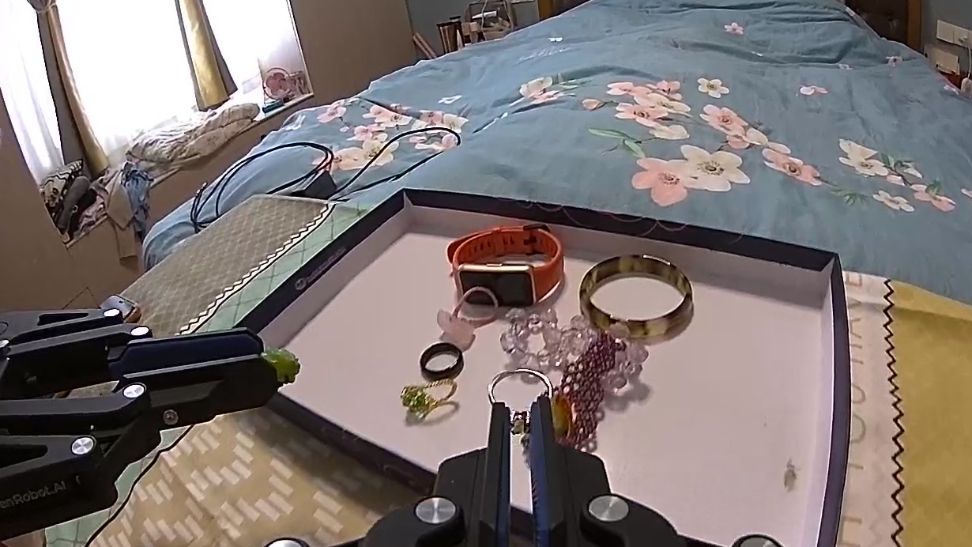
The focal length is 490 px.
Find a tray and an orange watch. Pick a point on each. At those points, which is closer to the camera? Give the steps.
Tray: at (730, 429), depth ≈ 19.0 cm
Orange watch: at (519, 283), depth ≈ 26.2 cm
Depths: 19.0 < 26.2
Closer: tray
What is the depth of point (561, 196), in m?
0.505
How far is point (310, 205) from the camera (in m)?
0.427
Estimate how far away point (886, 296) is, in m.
0.221
